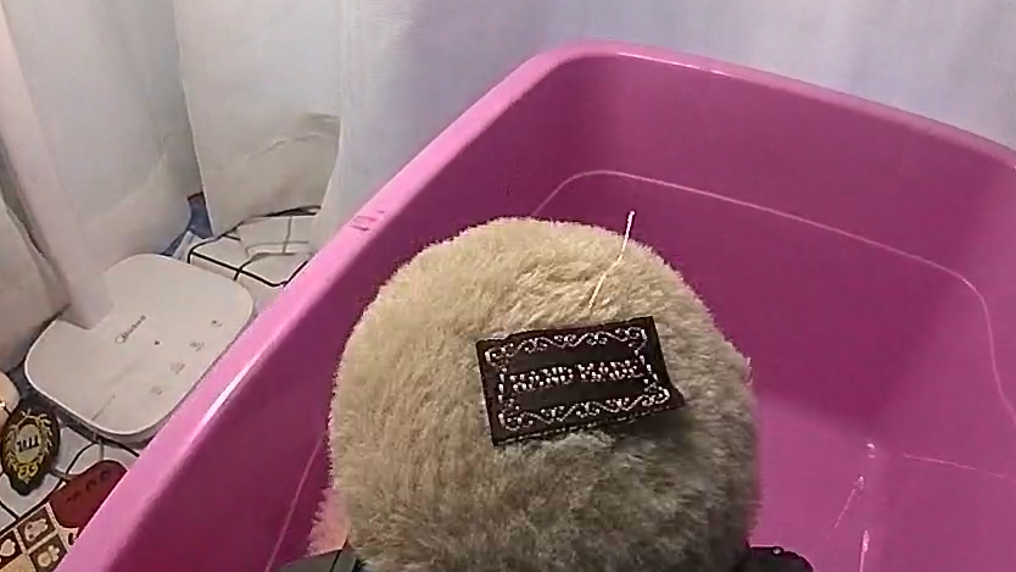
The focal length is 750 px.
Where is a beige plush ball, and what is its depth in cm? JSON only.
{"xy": [563, 570], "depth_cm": 8.5}
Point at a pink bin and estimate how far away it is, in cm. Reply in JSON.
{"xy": [896, 272], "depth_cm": 33.8}
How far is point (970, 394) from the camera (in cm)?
29.6
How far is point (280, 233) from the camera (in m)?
0.516
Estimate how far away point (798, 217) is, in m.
0.347
